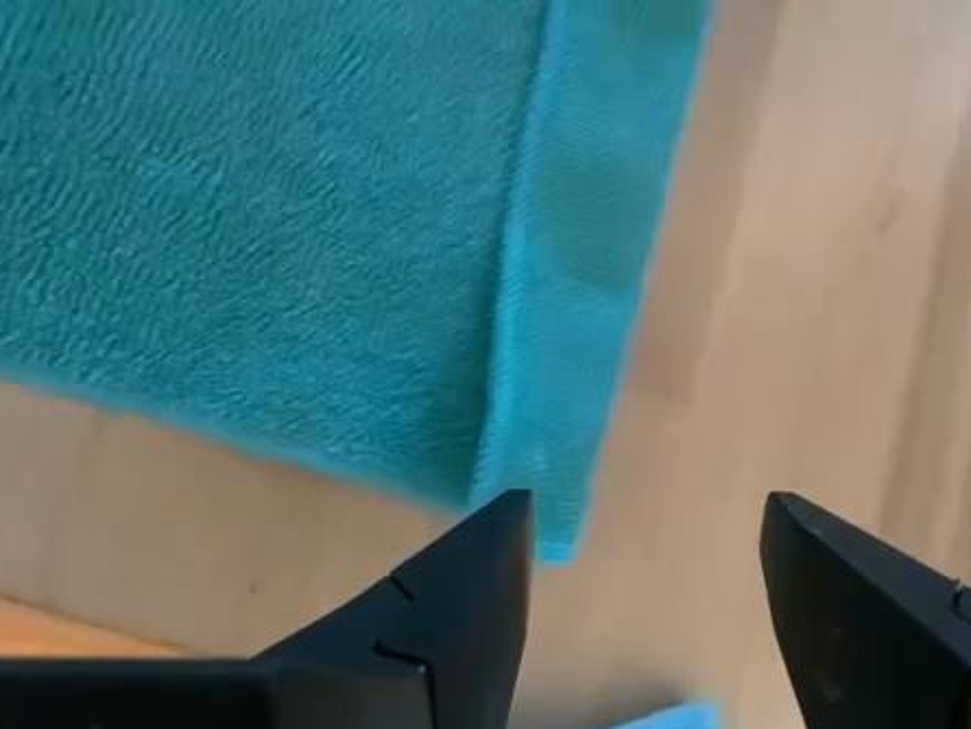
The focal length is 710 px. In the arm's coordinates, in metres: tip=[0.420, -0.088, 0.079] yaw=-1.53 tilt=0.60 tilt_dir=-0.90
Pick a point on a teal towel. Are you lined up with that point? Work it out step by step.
Teal towel: at (269, 219)
Spot straight below the gripper: (472, 470)
Offset right in the image ≈ -0.048 m
Offset up in the image ≈ 0.059 m
Image right, in the arm's axes = (cos(yaw), sin(yaw)) = (cos(-1.53), sin(-1.53)) = (0.041, -0.999)
Image up, in the arm's axes = (-sin(yaw), cos(yaw)) = (0.999, 0.041)
Move = offset right × image right + offset up × image up = -0.048 × (0.041, -0.999) + 0.059 × (0.999, 0.041) = (0.057, 0.050) m
Target = tip + move = (0.420, -0.088) + (0.057, 0.050) = (0.477, -0.038) m
Distance to move = √(0.057² + 0.050²) = 0.076 m
Lined up (within 0.02 m)? 0.076 ≥ 0.02, so no
